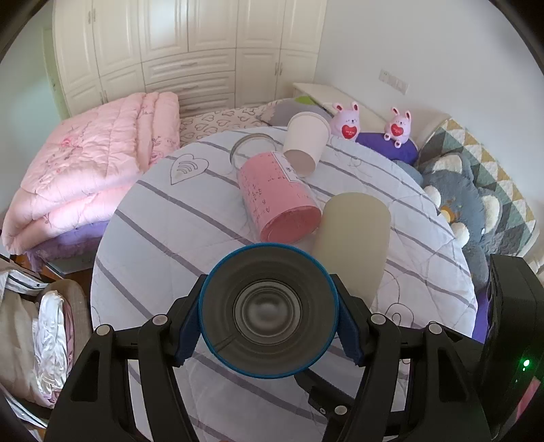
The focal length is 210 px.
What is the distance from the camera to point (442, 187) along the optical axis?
1.822 feet

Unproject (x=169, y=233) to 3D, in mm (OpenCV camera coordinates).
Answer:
(-110, 11, 217)

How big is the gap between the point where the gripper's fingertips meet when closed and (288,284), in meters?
0.036

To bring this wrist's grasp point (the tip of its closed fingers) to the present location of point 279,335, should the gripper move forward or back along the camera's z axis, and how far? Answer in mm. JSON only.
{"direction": "back", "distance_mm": 46}

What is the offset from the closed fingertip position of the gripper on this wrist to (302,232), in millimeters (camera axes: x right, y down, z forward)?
(36, -26, 82)

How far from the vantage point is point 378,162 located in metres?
0.341

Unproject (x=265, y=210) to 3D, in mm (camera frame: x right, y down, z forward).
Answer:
(-2, -11, 187)

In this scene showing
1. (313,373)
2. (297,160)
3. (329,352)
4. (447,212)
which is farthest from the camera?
(447,212)

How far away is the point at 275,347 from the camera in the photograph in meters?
0.081

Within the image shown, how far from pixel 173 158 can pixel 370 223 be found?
0.952ft

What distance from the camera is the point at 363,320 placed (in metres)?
0.070

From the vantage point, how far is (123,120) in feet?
2.333

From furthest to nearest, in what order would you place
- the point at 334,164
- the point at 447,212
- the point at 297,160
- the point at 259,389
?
the point at 447,212, the point at 334,164, the point at 297,160, the point at 259,389

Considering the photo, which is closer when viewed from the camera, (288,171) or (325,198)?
(288,171)

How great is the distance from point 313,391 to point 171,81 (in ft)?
6.202

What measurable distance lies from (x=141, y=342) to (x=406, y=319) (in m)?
0.238

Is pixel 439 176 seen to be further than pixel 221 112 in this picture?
No

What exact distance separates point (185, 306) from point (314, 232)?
0.180m

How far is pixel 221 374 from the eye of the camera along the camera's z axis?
139 millimetres

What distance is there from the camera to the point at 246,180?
0.711ft

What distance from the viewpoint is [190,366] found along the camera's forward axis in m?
0.140

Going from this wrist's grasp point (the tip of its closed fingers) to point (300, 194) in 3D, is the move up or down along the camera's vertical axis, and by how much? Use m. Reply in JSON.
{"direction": "up", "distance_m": 0.061}

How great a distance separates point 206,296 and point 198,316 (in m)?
0.011

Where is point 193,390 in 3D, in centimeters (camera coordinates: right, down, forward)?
(-6.2, 13.9, 12.6)

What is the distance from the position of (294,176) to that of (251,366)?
17.3 centimetres

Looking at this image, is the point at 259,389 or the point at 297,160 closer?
the point at 259,389

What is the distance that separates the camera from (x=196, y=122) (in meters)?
1.188
